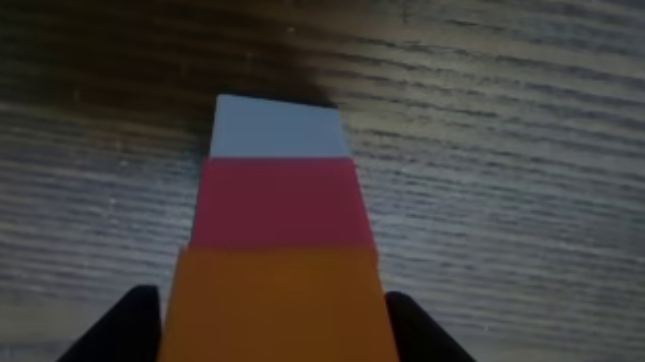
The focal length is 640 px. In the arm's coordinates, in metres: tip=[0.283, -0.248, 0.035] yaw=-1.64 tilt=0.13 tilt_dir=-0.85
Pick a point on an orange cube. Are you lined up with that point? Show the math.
Orange cube: at (278, 357)
Where the gripper would land: (257, 180)
Error right in the picture ≈ 0.002 m
Error up in the picture ≈ 0.018 m (measured parallel to the ground, though from here the point appears below the landing spot)
Picture right, in the arm's axes = (cos(yaw), sin(yaw)) = (cos(-1.64), sin(-1.64)) = (-0.069, -0.998)
Picture up, in the arm's axes = (-sin(yaw), cos(yaw)) = (0.998, -0.069)
Move = error right · picture right + error up · picture up = 0.002 · (-0.069, -0.998) + 0.018 · (0.998, -0.069) = (0.018, -0.003) m
New position = tip + move = (0.283, -0.248) + (0.018, -0.003) = (0.301, -0.251) m
Length of the move = √(0.018² + (-0.003)²) = 0.018 m
Lined up (within 0.02 m)? 0.018 < 0.02, so yes
